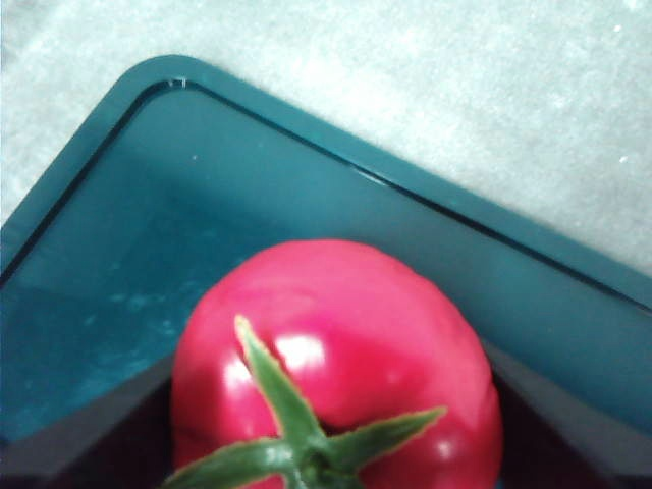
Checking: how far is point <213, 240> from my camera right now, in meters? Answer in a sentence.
In this image, the depth of point <213, 240> is roughly 0.167 m.

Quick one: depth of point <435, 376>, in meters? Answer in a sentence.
The range from the camera to point <435, 376> is 0.086 m.

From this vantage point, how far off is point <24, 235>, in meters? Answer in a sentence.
Point <24, 235> is at a depth of 0.169 m.

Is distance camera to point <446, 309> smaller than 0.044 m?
no

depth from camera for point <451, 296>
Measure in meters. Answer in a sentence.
Relative to the camera, point <451, 296> sits at a depth of 0.156 m.

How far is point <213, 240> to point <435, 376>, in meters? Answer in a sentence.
The distance separating point <213, 240> and point <435, 376> is roughly 0.106 m.

